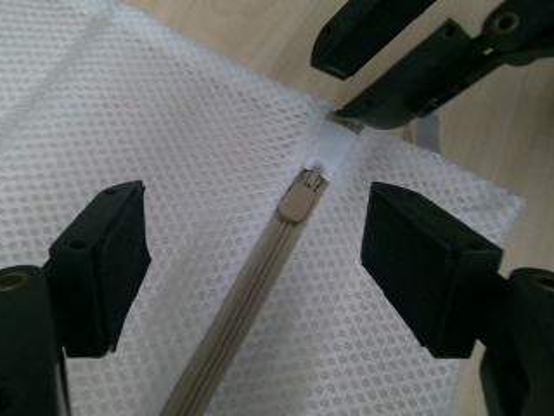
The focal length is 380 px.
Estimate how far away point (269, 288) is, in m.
0.141
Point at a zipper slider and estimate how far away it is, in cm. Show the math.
Pixel: (300, 198)
Endpoints: (289, 187), (314, 203)
Apparent span = √((314 - 289)² + (203 - 187)²) = 30 px
Real span ≈ 1.2 cm
Depth = focal length × real span / apparent span = 380 × 1.2 / 30 = 15.2 cm
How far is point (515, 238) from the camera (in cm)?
15.9
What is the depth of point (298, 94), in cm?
17.3
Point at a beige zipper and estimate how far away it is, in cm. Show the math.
Pixel: (229, 330)
Endpoints: (232, 287), (262, 304)
Apparent span = √((262 - 232)² + (304 - 287)²) = 34 px
Real span ≈ 1.3 cm
Depth = focal length × real span / apparent span = 380 × 1.3 / 34 = 14.5 cm
